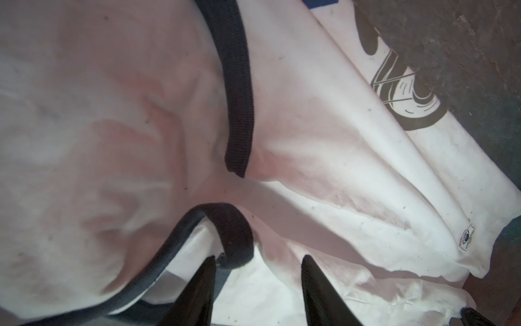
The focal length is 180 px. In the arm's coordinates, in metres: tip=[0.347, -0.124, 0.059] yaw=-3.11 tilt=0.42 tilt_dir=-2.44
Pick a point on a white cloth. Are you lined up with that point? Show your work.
White cloth: at (364, 194)
Spot straight below the gripper: (246, 244)
Gap right in the image ≈ 0.121 m
Gap up in the image ≈ 0.006 m
Image right, in the arm's axes = (cos(yaw), sin(yaw)) = (cos(-3.11), sin(-3.11)) = (-1.000, -0.032)
Image up, in the arm's axes = (-sin(yaw), cos(yaw)) = (0.032, -1.000)
Move = gap right * image right + gap up * image up = 0.121 * (-1.000, -0.032) + 0.006 * (0.032, -1.000) = (-0.121, -0.010) m
Goal = tip + move = (0.347, -0.124) + (-0.121, -0.010) = (0.226, -0.134) m
Distance to move = sqrt((-0.121)^2 + (-0.010)^2) = 0.121 m
Lined up (within 0.02 m)? 0.121 >= 0.02, so no
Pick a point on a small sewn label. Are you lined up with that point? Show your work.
Small sewn label: at (465, 239)
Spot straight below the gripper: (246, 244)
Gap right in the image ≈ 0.345 m
Gap up in the image ≈ -0.092 m (as if seen from straight overhead; perspective puts the point's pixel above the landing spot)
Image right, in the arm's axes = (cos(yaw), sin(yaw)) = (cos(-3.11), sin(-3.11)) = (-1.000, -0.032)
Image up, in the arm's axes = (-sin(yaw), cos(yaw)) = (0.032, -1.000)
Move = gap right * image right + gap up * image up = 0.345 * (-1.000, -0.032) + (-0.092) * (0.032, -1.000) = (-0.348, 0.081) m
Goal = tip + move = (0.347, -0.124) + (-0.348, 0.081) = (-0.001, -0.043) m
Distance to move = sqrt((-0.348)^2 + 0.081^2) = 0.357 m
Lined up (within 0.02 m)? 0.357 >= 0.02, so no
